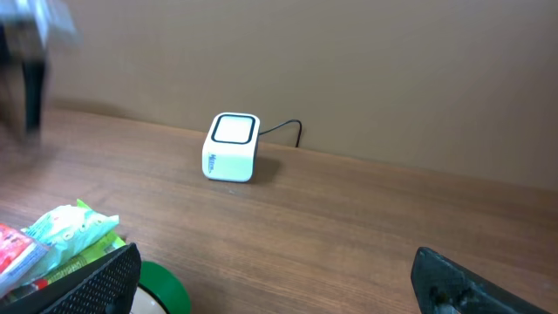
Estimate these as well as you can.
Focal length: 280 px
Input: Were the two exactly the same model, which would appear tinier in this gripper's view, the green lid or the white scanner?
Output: the white scanner
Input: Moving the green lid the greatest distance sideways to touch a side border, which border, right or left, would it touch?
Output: right
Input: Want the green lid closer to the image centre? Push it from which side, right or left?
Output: left
